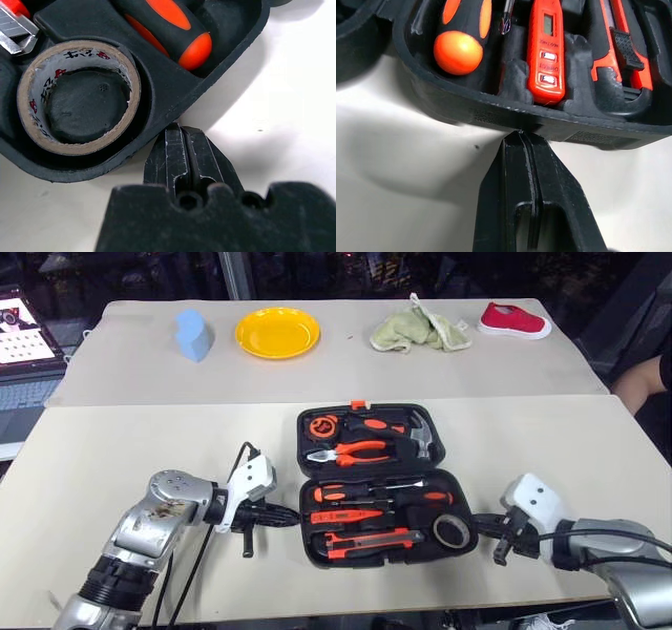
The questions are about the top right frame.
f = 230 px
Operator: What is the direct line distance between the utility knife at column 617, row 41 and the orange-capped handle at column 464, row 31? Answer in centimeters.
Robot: About 8.7 cm.
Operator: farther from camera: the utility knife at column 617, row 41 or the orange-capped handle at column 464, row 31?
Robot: The utility knife.
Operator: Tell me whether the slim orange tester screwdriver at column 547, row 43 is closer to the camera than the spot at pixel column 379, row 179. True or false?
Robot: False.
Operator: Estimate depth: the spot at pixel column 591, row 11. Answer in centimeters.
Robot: About 13.2 cm.
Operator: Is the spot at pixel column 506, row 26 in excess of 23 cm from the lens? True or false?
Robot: False.
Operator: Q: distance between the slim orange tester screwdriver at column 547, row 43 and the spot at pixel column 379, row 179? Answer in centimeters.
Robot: About 9.4 cm.
